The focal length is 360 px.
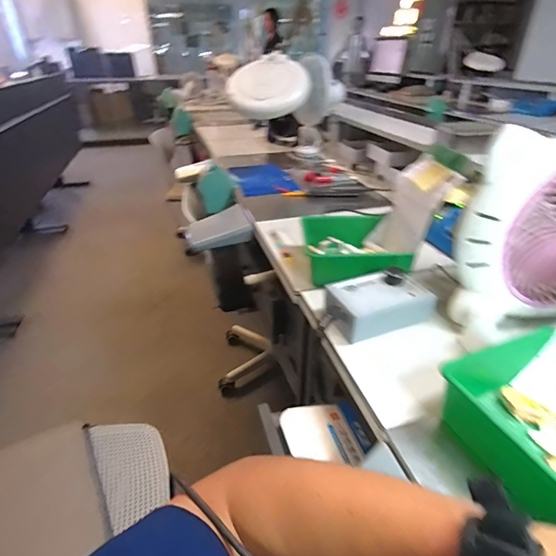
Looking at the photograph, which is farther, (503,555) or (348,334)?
(348,334)

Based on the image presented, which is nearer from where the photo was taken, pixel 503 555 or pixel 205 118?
pixel 503 555

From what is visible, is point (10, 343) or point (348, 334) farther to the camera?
point (10, 343)

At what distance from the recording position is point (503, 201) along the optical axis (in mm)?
421

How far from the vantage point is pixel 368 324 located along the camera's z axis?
0.470 metres

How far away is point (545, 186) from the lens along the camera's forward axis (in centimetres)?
40.9

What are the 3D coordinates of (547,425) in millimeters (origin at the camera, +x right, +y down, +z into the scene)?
(266, 145, 355)

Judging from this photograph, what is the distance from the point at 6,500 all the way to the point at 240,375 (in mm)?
820

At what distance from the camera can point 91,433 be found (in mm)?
768

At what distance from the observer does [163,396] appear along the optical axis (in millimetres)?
1378

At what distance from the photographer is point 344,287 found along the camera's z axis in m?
0.510

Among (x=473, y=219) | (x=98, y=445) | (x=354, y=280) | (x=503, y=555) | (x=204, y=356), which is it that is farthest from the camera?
(x=204, y=356)

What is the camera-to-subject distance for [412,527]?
0.685 ft

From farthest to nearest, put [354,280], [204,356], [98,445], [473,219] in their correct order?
[204,356] > [98,445] > [354,280] > [473,219]

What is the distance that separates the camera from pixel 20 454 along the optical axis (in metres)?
0.712

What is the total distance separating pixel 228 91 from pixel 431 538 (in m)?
1.019

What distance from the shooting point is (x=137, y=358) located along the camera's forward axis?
4.857 feet

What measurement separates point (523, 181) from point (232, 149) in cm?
128.9

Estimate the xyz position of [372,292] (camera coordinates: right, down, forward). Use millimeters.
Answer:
(131, 20, 501)

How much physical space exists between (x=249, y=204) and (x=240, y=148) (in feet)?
2.134

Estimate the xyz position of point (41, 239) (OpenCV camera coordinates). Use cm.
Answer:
(-158.2, -25.5, 240.8)

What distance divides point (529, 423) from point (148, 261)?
2.222 meters

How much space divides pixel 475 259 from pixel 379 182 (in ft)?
2.164
